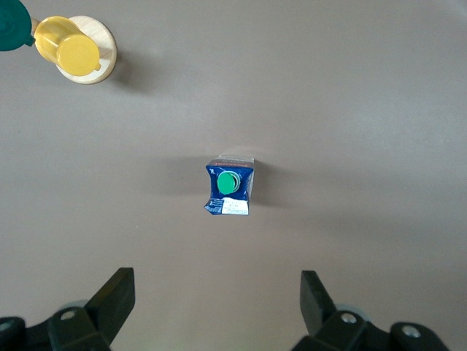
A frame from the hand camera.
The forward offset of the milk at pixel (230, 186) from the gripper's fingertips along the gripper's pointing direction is 10 in.
